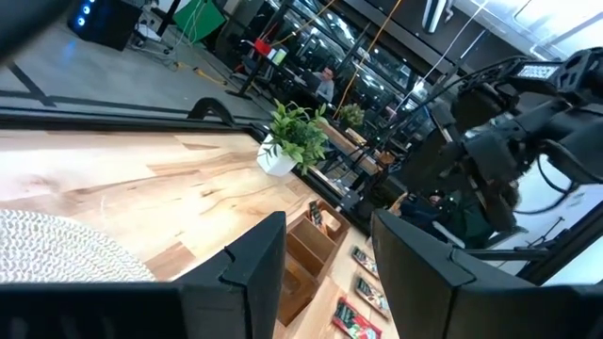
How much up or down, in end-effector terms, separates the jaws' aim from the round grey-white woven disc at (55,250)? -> 8.1cm down
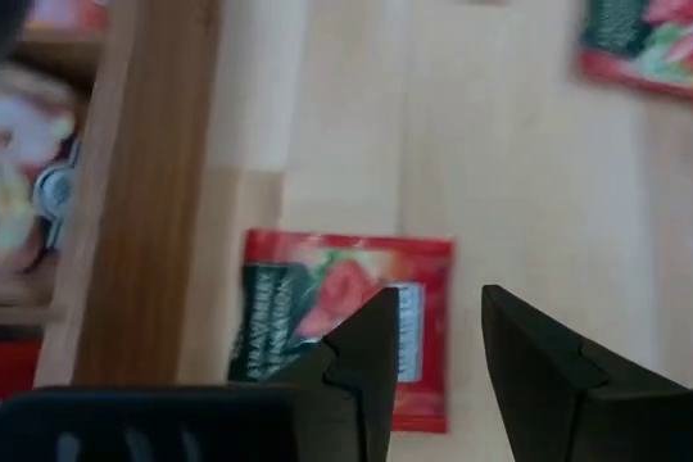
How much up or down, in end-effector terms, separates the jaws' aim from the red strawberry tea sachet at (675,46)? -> 7.0cm up
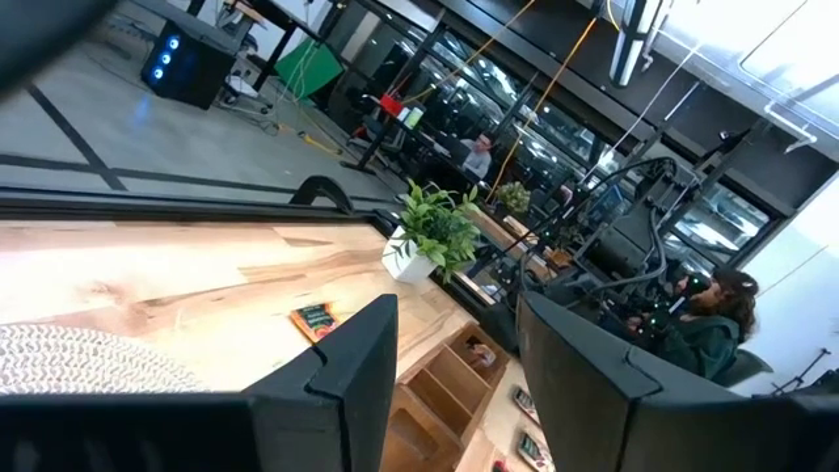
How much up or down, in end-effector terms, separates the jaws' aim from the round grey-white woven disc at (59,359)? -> 8.7cm down
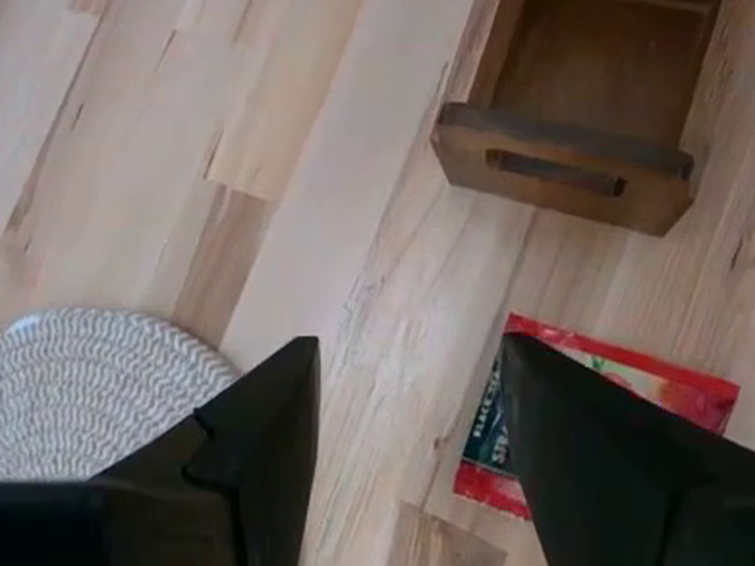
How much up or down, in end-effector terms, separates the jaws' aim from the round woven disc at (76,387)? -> 8.6cm down
